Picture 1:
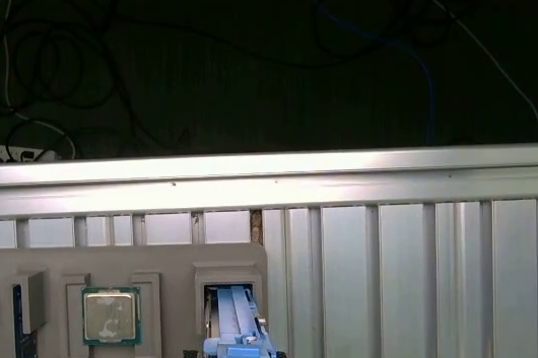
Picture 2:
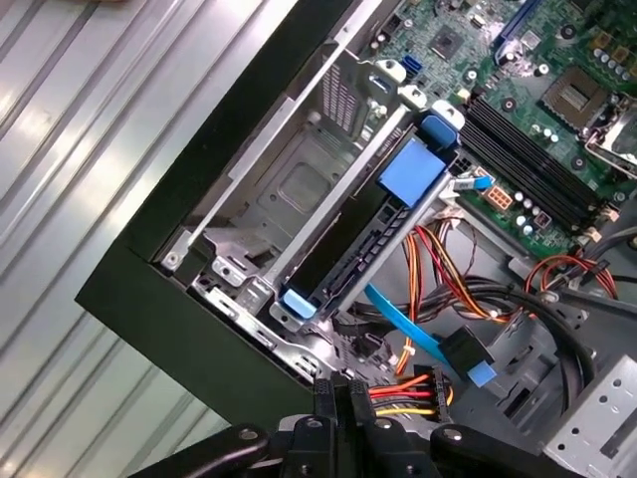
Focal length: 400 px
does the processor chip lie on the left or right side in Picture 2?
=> right
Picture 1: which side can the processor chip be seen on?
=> left
